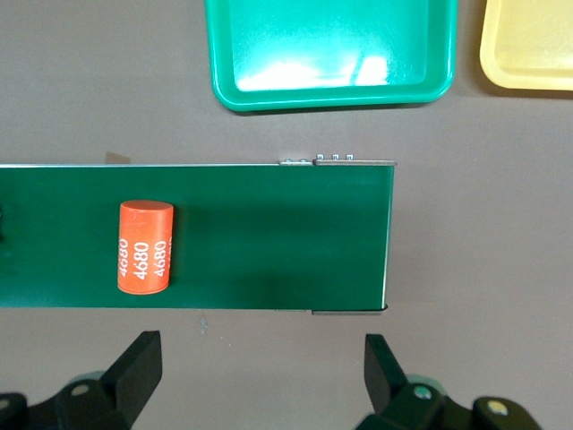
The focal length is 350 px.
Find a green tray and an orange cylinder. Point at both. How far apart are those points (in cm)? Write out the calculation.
Green tray: at (271, 236), depth ≈ 34.7 cm
Orange cylinder: at (146, 219), depth ≈ 31.1 cm
Offset in the image plane ≈ 11.3 cm
Depth offset = 34.7 − 31.1 = 3.6 cm
Total distance = √(offset in the image plane² + depth offset²) = √(11.3² + 3.6²) = 11.9 cm
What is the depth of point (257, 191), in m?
0.338
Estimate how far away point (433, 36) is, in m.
0.364
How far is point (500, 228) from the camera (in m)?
0.414
